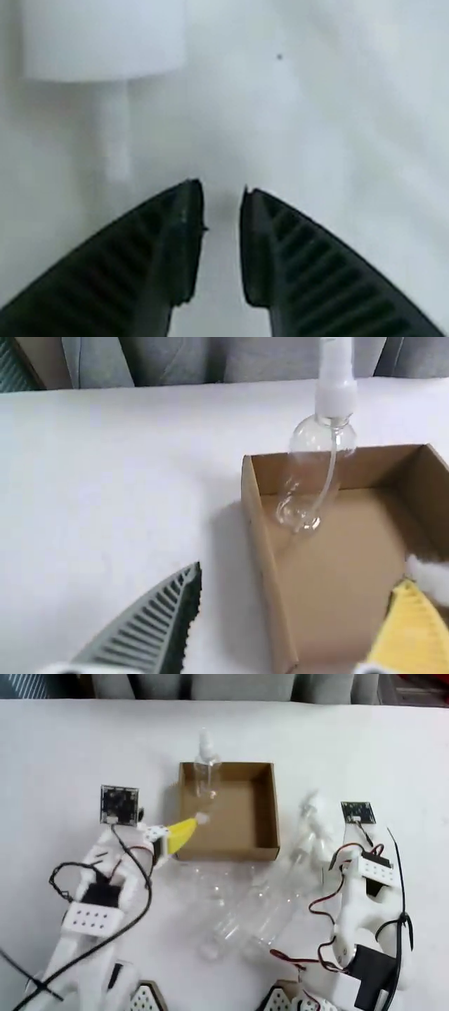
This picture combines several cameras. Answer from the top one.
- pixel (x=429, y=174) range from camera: 13.2 cm
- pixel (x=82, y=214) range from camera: 13.5 cm
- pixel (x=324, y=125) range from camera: 13.0 cm
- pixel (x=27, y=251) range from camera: 13.7 cm
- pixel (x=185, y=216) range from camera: 12.4 cm
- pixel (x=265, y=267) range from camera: 11.8 cm
